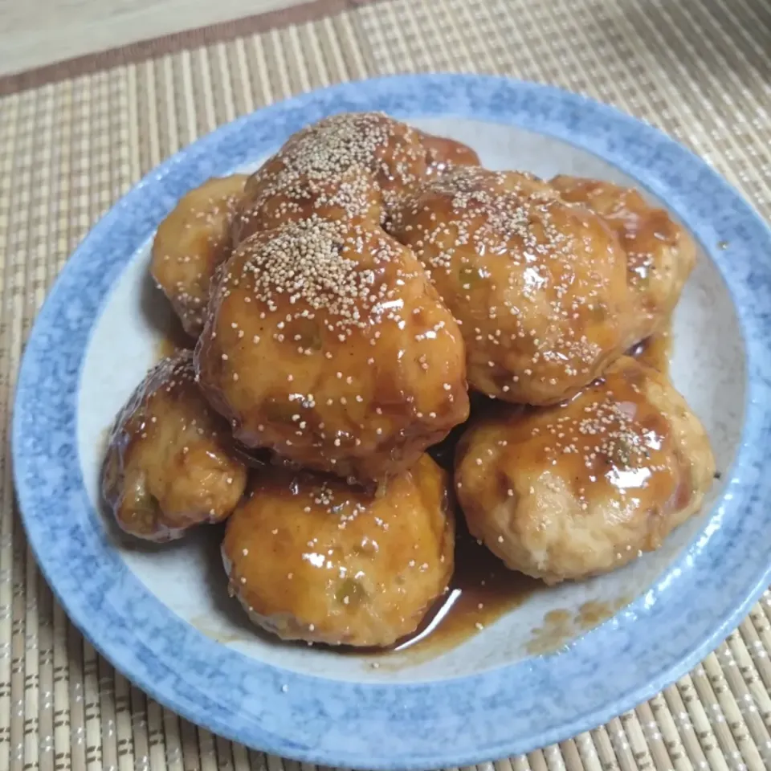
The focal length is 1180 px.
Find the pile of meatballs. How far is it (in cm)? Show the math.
Position in the image: (396, 369)
Endpoints: (116, 422), (666, 320)
Apparent span = √((666 − 116)² + (422 − 320)²) = 559 px
Actual span ≈ 14.4 cm
Distance from the camera = focal length × actual span ÷ apparent span = 1180 × 14.4 ÷ 559 = 30.4 cm
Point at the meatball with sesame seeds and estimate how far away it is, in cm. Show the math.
Position in the image: (332, 350)
Endpoints: (224, 268), (446, 434)
Apparent span = √((446 − 224)² + (434 − 268)²) = 277 px
Actual span ≈ 6.8 cm
Distance from the camera = focal length × actual span ÷ apparent span = 1180 × 6.8 ÷ 277 = 29.0 cm
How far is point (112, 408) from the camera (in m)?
0.340
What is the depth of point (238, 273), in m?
0.302
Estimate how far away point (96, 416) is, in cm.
33.6
